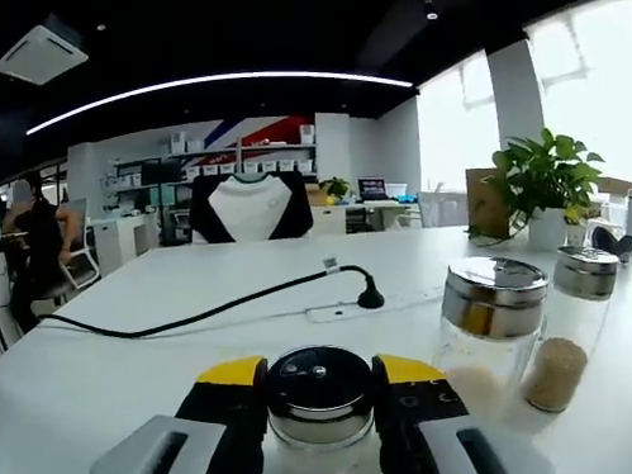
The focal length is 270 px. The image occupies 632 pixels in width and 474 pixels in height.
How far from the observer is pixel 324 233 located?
2681 mm

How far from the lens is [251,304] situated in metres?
0.376

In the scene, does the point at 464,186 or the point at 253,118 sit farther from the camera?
the point at 253,118

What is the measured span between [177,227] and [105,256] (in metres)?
1.827

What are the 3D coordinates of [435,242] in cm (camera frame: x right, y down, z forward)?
(36.9, 1.7, 77.0)

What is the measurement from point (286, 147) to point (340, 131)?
1.080 m

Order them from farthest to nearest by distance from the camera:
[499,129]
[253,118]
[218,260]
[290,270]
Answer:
[253,118]
[499,129]
[218,260]
[290,270]

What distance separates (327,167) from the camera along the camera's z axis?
4787mm

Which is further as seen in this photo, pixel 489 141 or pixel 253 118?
pixel 253 118

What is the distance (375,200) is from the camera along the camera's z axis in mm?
3052

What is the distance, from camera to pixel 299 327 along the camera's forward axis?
1.005ft

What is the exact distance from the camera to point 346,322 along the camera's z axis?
315mm

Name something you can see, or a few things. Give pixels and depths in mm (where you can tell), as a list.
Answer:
- black cable (213, 311)
- potted plant (542, 186): 530 mm
- white table (137, 364): 207 mm
- small bottle (317, 427): 80 mm

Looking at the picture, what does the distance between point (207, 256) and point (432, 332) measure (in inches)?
24.16

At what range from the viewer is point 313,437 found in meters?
0.082

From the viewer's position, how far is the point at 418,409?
0.061 metres

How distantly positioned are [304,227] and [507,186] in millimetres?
724

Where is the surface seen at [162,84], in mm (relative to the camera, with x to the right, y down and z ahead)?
(-2079, -2060, 2723)
